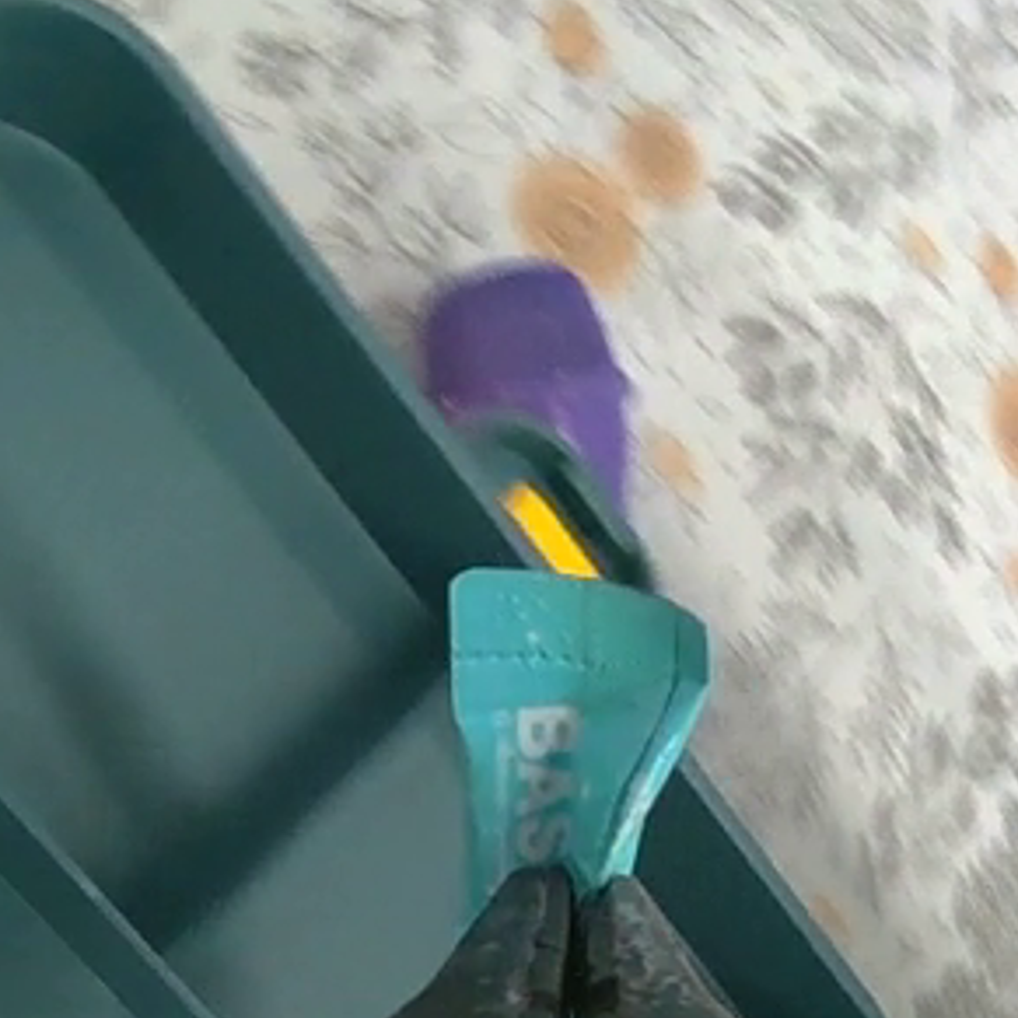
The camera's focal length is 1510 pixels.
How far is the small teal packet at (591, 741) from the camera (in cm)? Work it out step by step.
Real size ≈ 2.1 cm
Opposite edges: (463, 741), (683, 741)
Apparent size = 683 - 463 = 220 px
Depth = focal length × real size / apparent size = 1510 × 2.1 / 220 = 14.4 cm
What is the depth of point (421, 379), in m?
0.343
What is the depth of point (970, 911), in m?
0.446
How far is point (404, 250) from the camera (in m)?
0.367
